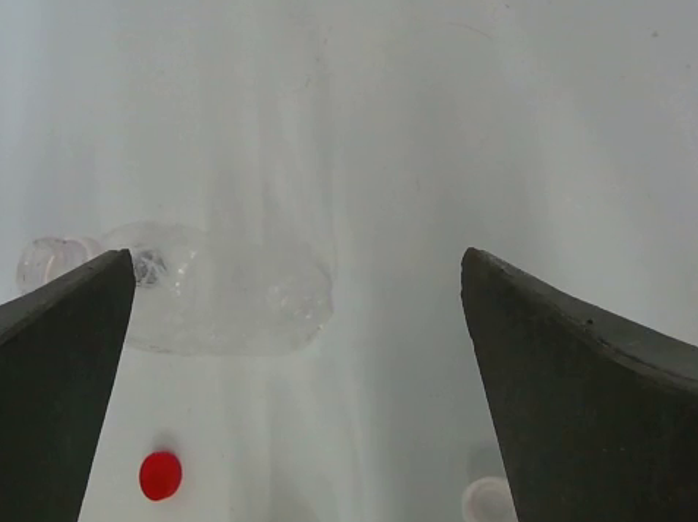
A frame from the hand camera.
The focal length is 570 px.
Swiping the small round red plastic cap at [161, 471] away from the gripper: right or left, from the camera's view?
left
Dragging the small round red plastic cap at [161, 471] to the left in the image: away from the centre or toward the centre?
away from the centre
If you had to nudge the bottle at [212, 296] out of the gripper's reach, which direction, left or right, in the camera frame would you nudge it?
left
